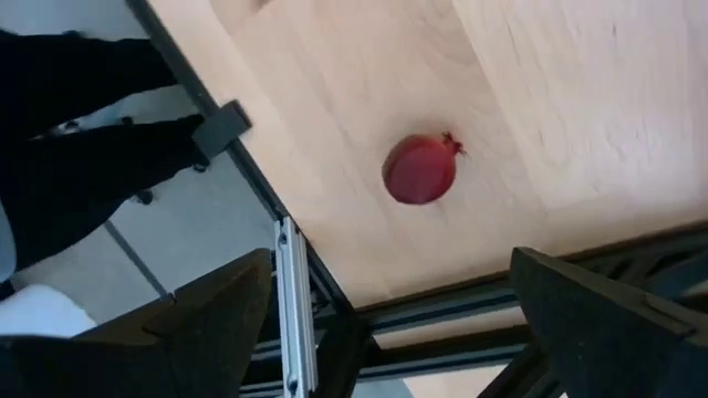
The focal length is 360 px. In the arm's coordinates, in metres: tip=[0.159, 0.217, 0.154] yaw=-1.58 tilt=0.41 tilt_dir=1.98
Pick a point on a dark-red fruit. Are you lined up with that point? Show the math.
Dark-red fruit: at (420, 169)
Where the gripper would land: (458, 122)
Offset right in the picture ≈ -0.015 m
Offset up in the picture ≈ -0.020 m
Picture right, in the arm's axes = (cos(yaw), sin(yaw)) = (cos(-1.58), sin(-1.58)) = (-0.009, -1.000)
Picture up, in the arm's axes = (-sin(yaw), cos(yaw)) = (1.000, -0.009)
Move = offset right · picture right + offset up · picture up = -0.015 · (-0.009, -1.000) + (-0.020) · (1.000, -0.009) = (-0.020, 0.015) m
New position = tip + move = (0.159, 0.217) + (-0.020, 0.015) = (0.139, 0.232) m
Distance to move = √((-0.020)² + 0.015²) = 0.025 m
Lined up (within 0.02 m)? 0.025 ≥ 0.02, so no
